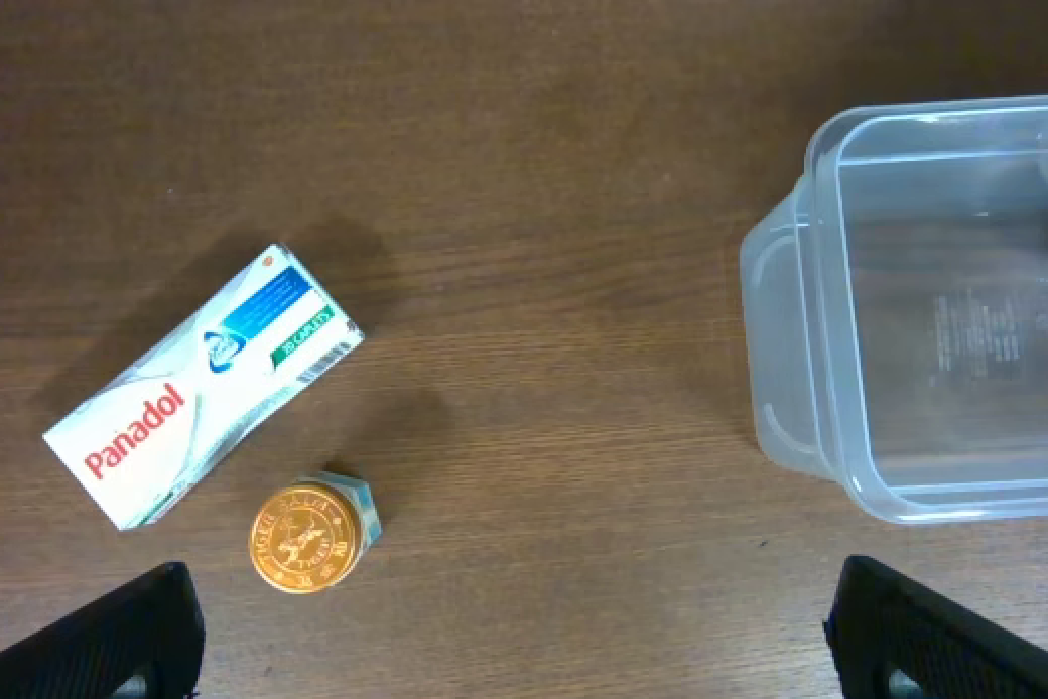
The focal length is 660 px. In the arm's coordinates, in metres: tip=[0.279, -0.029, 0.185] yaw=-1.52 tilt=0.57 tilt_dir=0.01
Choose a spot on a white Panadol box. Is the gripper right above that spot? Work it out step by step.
White Panadol box: pixel (146, 436)
Spot straight below the gripper: (507, 490)
Error right in the picture: about -0.142 m
Error up in the picture: about 0.022 m
Picture right, in the arm's axes = (cos(yaw), sin(yaw)) = (cos(-1.52), sin(-1.52)) = (0.051, -0.999)
Picture up, in the arm's axes = (-sin(yaw), cos(yaw)) = (0.999, 0.051)
Move = error right * picture right + error up * picture up = -0.142 * (0.051, -0.999) + 0.022 * (0.999, 0.051) = (0.015, 0.143) m
Target = tip + move = (0.279, -0.029) + (0.015, 0.143) = (0.294, 0.114) m
Distance to move = sqrt(0.015^2 + 0.143^2) = 0.144 m
Lined up (within 0.02 m)? 0.144 >= 0.02, so no
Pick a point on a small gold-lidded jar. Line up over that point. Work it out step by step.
Small gold-lidded jar: pixel (315, 530)
Spot straight below the gripper: (507, 490)
Error right in the picture: about -0.070 m
Error up in the picture: about -0.010 m
Picture right, in the arm's axes = (cos(yaw), sin(yaw)) = (cos(-1.52), sin(-1.52)) = (0.051, -0.999)
Picture up, in the arm's axes = (-sin(yaw), cos(yaw)) = (0.999, 0.051)
Move = error right * picture right + error up * picture up = -0.070 * (0.051, -0.999) + (-0.010) * (0.999, 0.051) = (-0.014, 0.069) m
Target = tip + move = (0.279, -0.029) + (-0.014, 0.069) = (0.265, 0.040) m
Distance to move = sqrt((-0.014)^2 + 0.069^2) = 0.070 m
Lined up already (within 0.02 m)? 0.070 >= 0.02, so no
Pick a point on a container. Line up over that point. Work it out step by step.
Container: pixel (956, 353)
Spot straight below the gripper: (507, 490)
Error right in the picture: about 0.210 m
Error up in the picture: about 0.064 m
Picture right, in the arm's axes = (cos(yaw), sin(yaw)) = (cos(-1.52), sin(-1.52)) = (0.051, -0.999)
Picture up, in the arm's axes = (-sin(yaw), cos(yaw)) = (0.999, 0.051)
Move = error right * picture right + error up * picture up = 0.210 * (0.051, -0.999) + 0.064 * (0.999, 0.051) = (0.075, -0.207) m
Target = tip + move = (0.279, -0.029) + (0.075, -0.207) = (0.354, -0.236) m
Distance to move = sqrt(0.075^2 + (-0.207)^2) = 0.220 m
Lined up already (within 0.02 m)? 0.220 >= 0.02, so no
